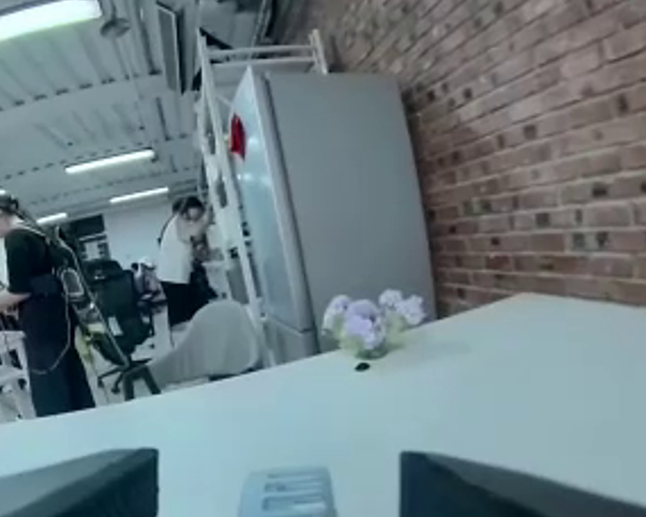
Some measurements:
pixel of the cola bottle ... Not in this picture.
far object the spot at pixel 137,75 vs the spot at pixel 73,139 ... The spot at pixel 73,139.
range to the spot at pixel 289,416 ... 45.7 cm.
